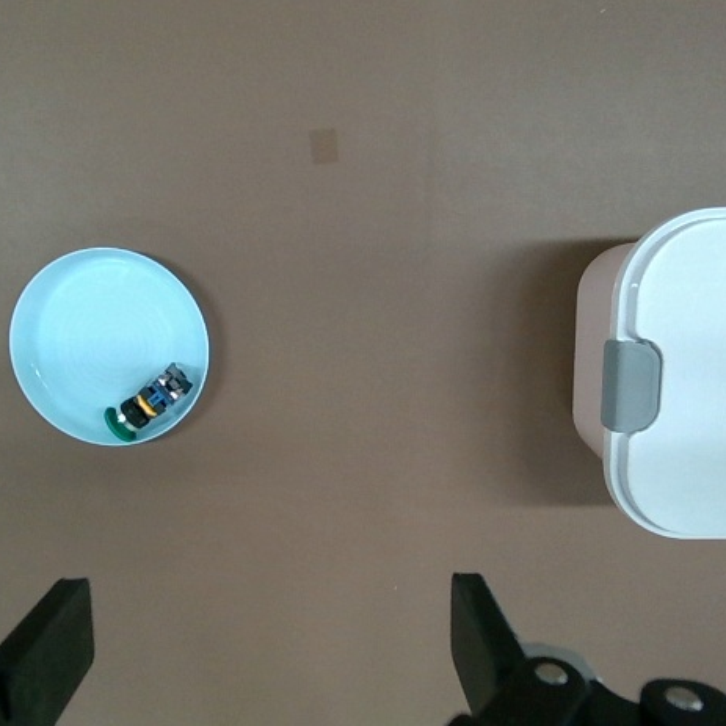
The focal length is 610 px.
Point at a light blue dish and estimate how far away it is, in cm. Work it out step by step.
Pixel: (105, 317)
Edge pixels: (37, 274), (181, 418)
Apparent size = √((181 − 37)² + (418 − 274)²) = 204 px
Physical size ≈ 18.5 cm
Distance from the camera = focal length × physical size / apparent size = 610 × 18.5 / 204 = 55.3 cm
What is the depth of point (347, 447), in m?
0.585
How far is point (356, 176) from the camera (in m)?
0.542
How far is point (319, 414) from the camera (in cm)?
58.0
